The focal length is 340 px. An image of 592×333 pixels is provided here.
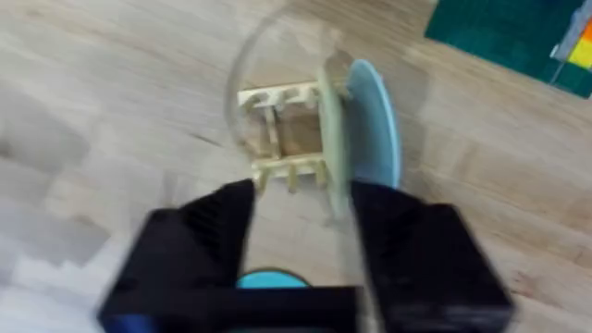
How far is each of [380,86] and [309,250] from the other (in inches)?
8.27

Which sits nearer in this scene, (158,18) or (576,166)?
(158,18)

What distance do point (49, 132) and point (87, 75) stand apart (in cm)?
7.2

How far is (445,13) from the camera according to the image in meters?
0.282

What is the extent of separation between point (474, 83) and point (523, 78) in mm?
42

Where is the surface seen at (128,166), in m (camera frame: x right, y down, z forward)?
(-0.169, 0.004, 0.333)

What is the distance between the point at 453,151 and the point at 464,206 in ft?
0.202

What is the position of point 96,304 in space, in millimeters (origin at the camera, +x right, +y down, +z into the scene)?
(-234, 165, 387)

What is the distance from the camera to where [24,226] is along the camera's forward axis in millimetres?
357

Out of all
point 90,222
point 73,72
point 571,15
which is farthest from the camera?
point 90,222

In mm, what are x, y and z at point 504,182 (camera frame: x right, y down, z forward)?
(200, 21, 330)

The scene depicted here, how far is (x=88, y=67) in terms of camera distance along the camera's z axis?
30.4 centimetres

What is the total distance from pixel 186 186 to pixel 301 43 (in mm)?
177

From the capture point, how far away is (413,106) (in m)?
0.308

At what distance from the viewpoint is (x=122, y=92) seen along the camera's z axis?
12.21 inches

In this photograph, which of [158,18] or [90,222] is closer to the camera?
[158,18]

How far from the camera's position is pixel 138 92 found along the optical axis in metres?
0.309

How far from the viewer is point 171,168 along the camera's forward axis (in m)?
0.333

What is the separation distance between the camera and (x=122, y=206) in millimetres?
347

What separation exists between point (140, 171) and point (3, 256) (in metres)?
0.194

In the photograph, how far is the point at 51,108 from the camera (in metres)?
0.316

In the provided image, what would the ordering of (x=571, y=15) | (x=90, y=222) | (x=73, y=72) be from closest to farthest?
(x=571, y=15) → (x=73, y=72) → (x=90, y=222)

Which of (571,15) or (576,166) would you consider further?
(576,166)
